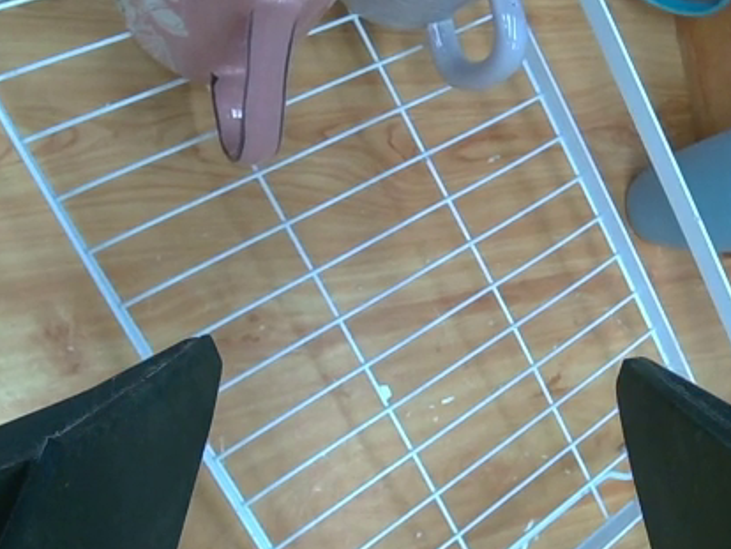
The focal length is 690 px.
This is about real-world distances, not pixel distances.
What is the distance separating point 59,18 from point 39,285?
130 millimetres

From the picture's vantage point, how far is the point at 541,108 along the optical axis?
444mm

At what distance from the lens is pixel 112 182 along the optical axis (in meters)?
0.349

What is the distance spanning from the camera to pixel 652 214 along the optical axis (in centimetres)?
44.0

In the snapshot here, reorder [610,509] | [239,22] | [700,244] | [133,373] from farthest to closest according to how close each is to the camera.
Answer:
1. [610,509]
2. [700,244]
3. [239,22]
4. [133,373]

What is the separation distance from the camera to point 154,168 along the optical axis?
35.7 centimetres

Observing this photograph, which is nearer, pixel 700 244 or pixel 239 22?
pixel 239 22

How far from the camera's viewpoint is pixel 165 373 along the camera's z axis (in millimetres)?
123

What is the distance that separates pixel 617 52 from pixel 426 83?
12.1 centimetres

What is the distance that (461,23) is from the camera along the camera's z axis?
16.75 inches

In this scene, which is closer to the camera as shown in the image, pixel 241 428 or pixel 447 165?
pixel 241 428

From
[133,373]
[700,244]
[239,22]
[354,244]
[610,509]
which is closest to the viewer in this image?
[133,373]

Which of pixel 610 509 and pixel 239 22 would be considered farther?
pixel 610 509

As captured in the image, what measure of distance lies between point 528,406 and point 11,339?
0.947 ft

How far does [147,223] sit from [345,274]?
10.8 cm

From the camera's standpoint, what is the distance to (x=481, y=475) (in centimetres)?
41.3

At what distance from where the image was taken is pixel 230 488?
311 mm

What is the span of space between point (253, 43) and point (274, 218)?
0.144m

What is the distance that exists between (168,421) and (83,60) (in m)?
0.278

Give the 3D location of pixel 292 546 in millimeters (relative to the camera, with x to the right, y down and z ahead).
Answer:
(-39, 145, 370)

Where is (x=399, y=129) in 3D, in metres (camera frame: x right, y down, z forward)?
(0.021, -0.085, 0.407)

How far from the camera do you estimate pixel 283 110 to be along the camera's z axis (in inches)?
10.61

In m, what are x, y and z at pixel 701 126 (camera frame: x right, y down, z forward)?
(0.248, -0.110, 0.489)
